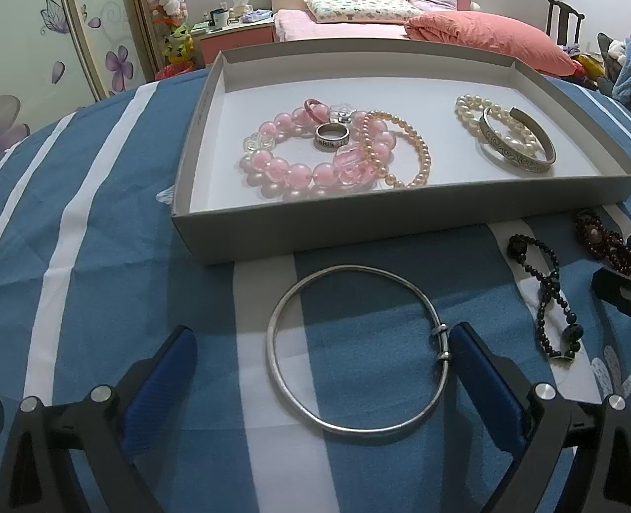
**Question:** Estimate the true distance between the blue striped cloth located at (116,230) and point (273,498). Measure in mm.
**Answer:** 155 millimetres.

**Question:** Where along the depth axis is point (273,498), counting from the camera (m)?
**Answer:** 0.080 metres.

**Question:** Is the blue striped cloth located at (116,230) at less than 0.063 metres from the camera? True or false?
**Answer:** False.

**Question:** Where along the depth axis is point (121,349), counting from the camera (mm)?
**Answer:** 110 millimetres.

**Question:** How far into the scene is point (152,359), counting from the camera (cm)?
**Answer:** 8.4 centimetres.

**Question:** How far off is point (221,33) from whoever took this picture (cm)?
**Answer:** 133.1 centimetres.

